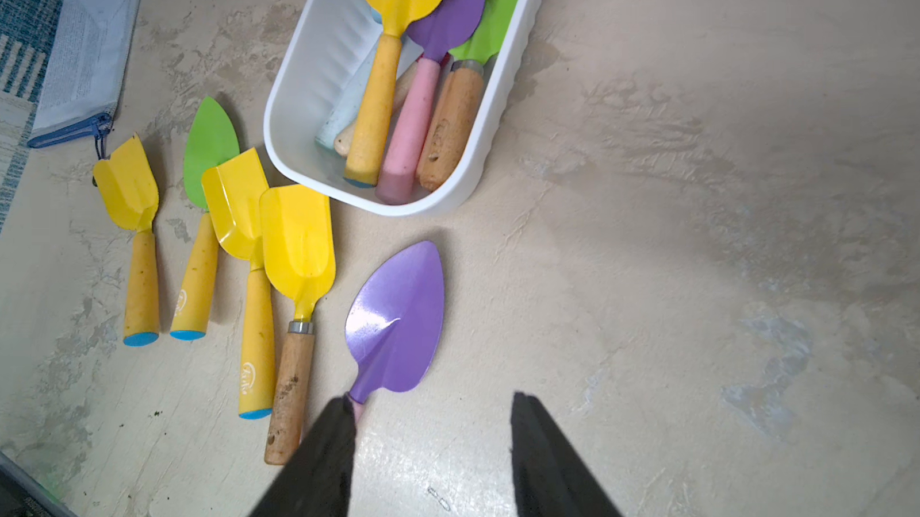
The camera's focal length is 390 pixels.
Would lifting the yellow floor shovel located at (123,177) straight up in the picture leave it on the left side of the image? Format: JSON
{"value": "yes"}
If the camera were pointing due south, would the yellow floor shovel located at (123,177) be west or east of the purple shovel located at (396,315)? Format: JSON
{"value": "east"}
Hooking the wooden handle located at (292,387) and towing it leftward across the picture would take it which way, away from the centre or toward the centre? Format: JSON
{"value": "away from the centre"}
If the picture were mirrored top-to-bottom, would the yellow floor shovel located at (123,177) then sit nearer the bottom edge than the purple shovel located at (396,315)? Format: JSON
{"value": "yes"}
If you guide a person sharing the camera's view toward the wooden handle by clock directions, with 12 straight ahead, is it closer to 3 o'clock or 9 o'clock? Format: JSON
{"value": "9 o'clock"}
